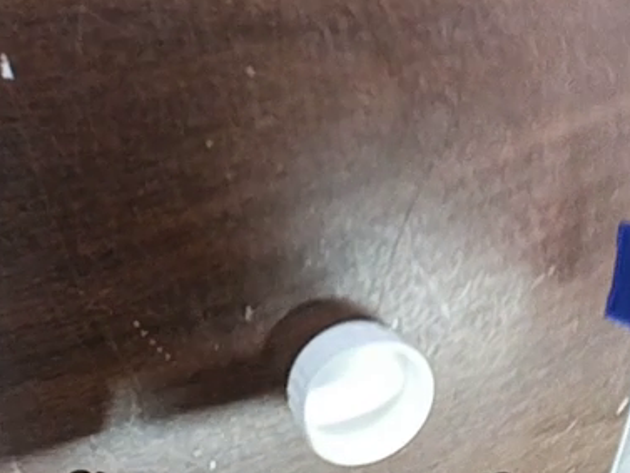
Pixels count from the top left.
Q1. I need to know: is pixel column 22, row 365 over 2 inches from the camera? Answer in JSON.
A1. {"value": true}

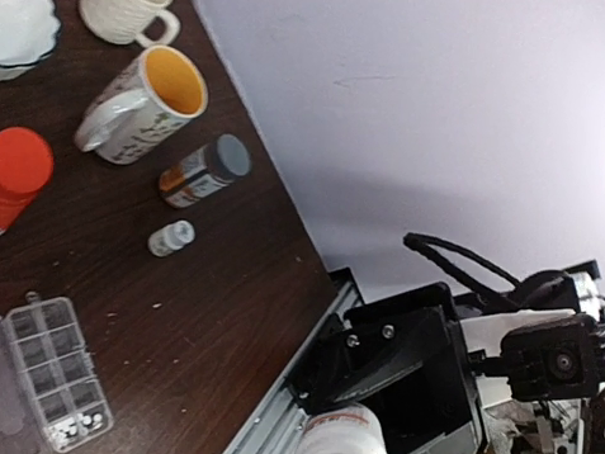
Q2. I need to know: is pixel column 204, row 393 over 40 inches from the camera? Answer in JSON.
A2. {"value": false}

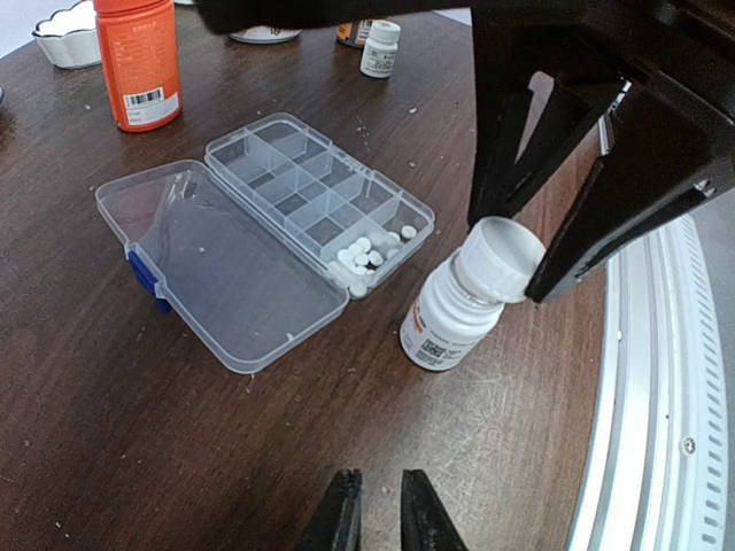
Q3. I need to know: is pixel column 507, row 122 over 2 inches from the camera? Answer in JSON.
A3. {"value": true}

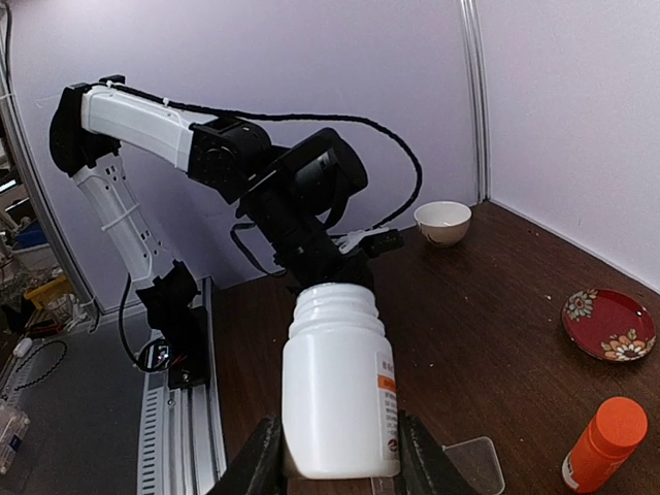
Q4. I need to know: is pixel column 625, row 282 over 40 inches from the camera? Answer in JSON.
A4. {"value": false}

